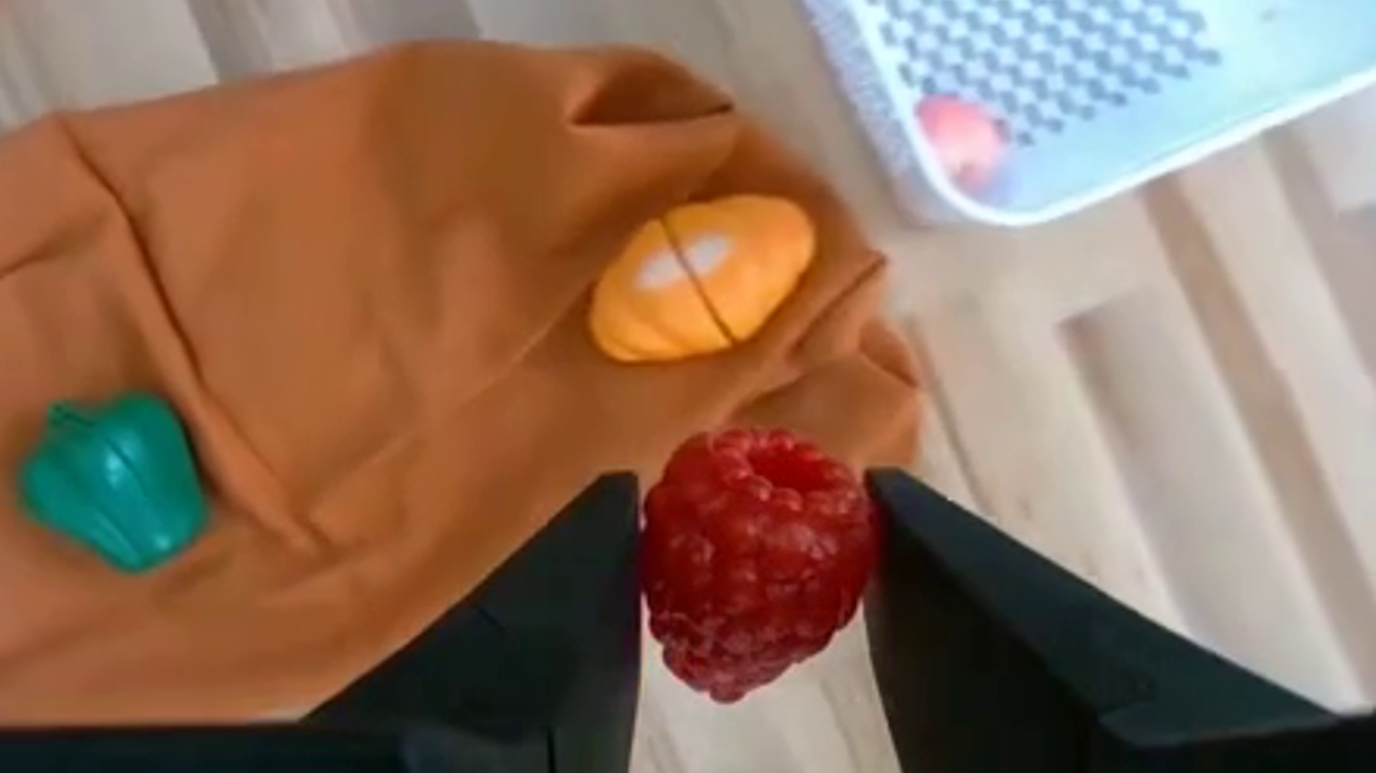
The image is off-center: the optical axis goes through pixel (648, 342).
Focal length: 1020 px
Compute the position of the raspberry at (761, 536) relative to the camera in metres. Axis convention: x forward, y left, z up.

(0.091, -0.008, -0.018)

